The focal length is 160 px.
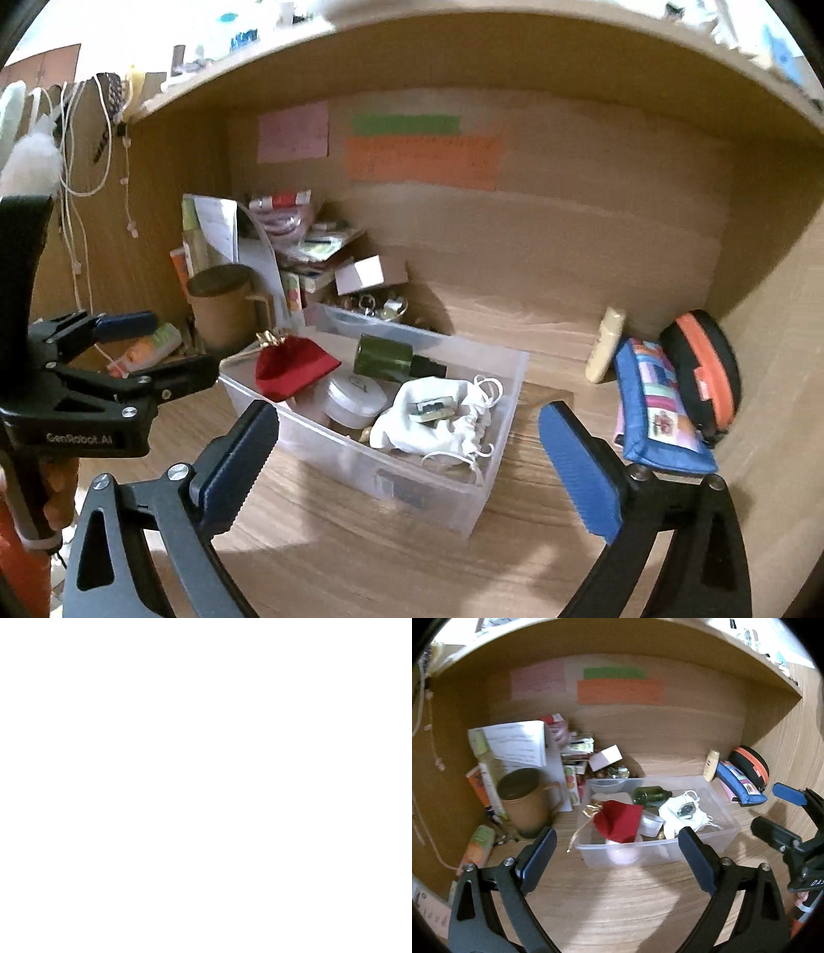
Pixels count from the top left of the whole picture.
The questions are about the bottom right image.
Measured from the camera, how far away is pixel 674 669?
0.30 metres

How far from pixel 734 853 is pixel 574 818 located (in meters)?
0.35

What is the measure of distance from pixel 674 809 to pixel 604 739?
24.0cm

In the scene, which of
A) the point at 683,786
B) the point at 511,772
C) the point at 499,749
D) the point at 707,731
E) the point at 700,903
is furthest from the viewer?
the point at 707,731

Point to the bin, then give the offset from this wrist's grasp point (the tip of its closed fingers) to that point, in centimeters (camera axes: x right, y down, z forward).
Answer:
(718, 837), offset (15.5, 4.6, 7.0)

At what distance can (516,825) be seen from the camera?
0.814 feet

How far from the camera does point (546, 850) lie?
3.44 inches

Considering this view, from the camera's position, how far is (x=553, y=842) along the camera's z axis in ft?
0.32

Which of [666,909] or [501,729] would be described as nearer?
[666,909]

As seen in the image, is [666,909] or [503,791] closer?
[666,909]

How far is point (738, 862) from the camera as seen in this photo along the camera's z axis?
213 millimetres

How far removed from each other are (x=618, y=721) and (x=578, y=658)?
0.19 m

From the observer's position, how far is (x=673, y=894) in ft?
0.62

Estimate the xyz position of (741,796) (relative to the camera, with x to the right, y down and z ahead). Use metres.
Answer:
(0.313, 0.030, 0.312)

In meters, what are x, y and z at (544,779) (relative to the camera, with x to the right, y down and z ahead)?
(-0.145, -0.010, 0.290)

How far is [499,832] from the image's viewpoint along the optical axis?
0.26m

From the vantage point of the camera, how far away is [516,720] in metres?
0.33

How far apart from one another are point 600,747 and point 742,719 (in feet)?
1.55
